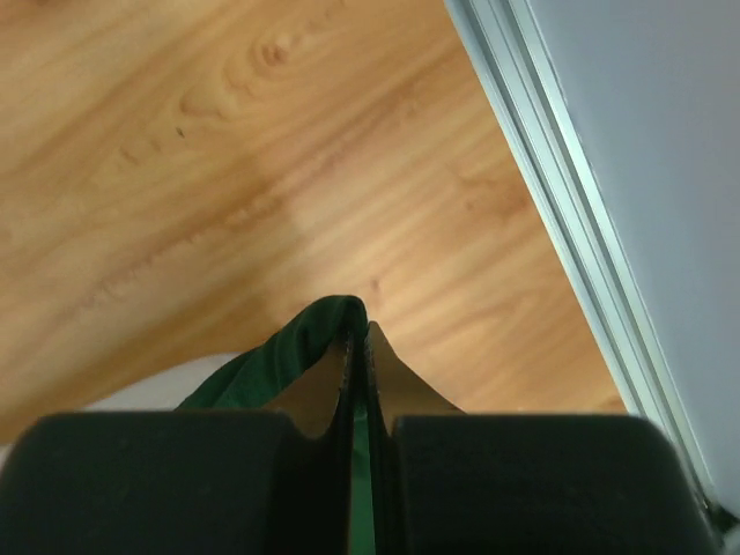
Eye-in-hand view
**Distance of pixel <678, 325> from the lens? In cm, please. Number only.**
32.3

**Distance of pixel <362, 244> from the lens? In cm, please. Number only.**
23.6

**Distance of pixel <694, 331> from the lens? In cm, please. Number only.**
31.1

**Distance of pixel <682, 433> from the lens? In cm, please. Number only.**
38.0

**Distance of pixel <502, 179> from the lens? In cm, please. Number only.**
24.5

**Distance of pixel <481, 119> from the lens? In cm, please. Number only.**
23.4

